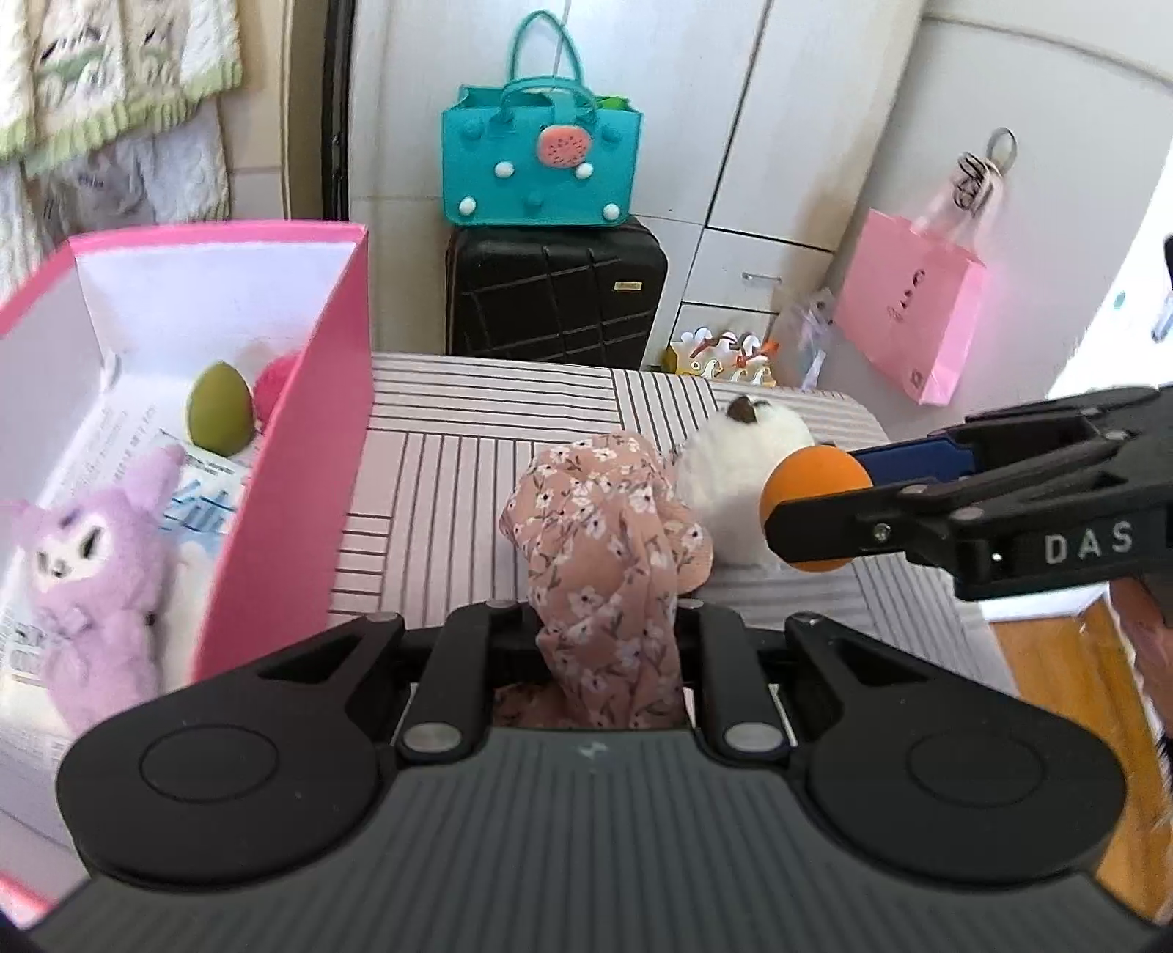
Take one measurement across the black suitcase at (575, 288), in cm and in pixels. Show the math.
True span ≈ 35.1 cm
Edge pixels: (446, 279), (660, 295)
Span in the image = sqrt((660 - 446)^2 + (295 - 279)^2) = 215 px
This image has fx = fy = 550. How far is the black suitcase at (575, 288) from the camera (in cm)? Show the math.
Distance = focal length * true span / span in the image = 550 * 35.1 / 215 = 89.8 cm
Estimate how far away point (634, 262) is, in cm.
84.0
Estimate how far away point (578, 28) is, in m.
0.716
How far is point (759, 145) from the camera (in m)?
0.914
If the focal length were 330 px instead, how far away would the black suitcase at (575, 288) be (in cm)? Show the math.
Distance = focal length * true span / span in the image = 330 * 35.1 / 215 = 53.9 cm
